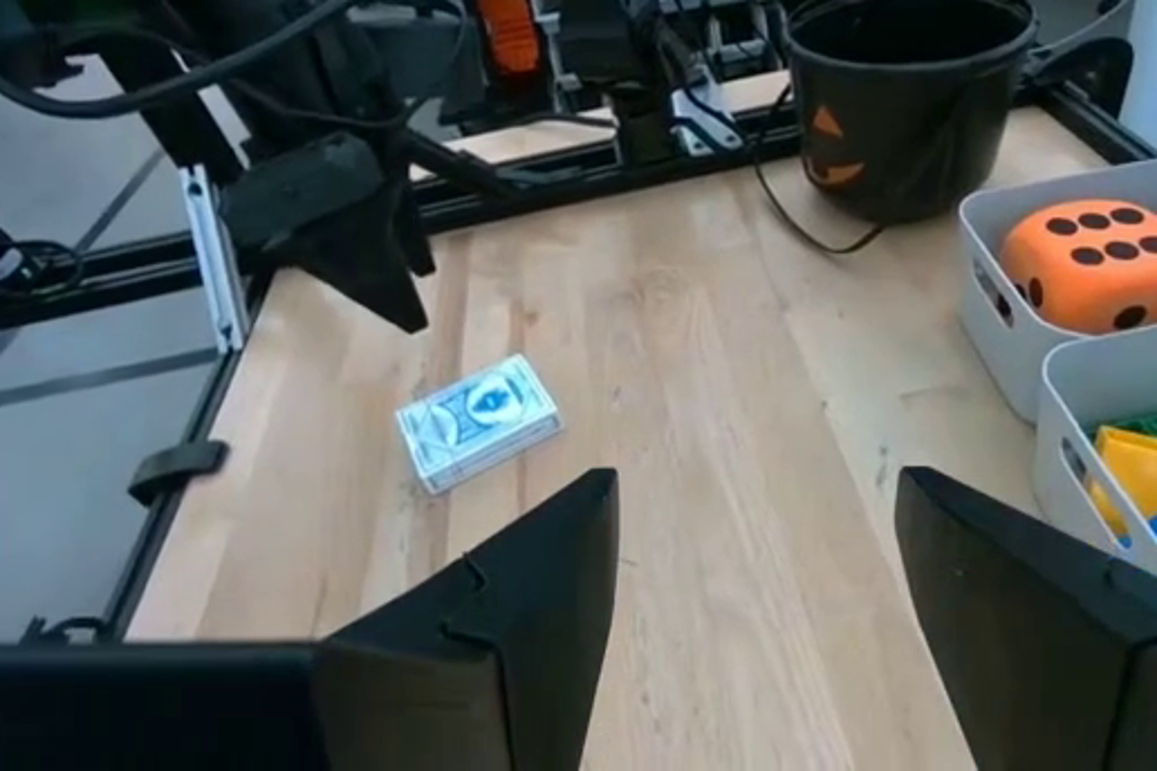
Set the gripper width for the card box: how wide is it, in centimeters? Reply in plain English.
The card box: about 9.3 cm.

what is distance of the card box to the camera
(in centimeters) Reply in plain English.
Close to 45.5 cm.

